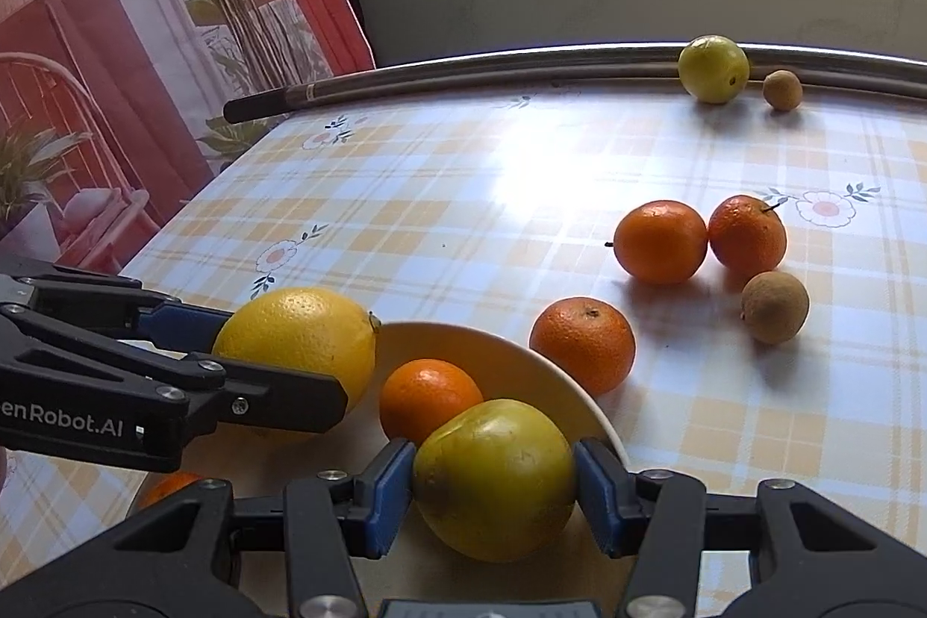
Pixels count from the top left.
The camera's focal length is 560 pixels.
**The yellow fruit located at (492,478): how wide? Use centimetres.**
3.9 cm

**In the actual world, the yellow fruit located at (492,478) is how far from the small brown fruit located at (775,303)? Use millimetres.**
126 mm

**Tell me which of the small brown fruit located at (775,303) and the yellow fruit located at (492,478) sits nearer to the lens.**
the yellow fruit

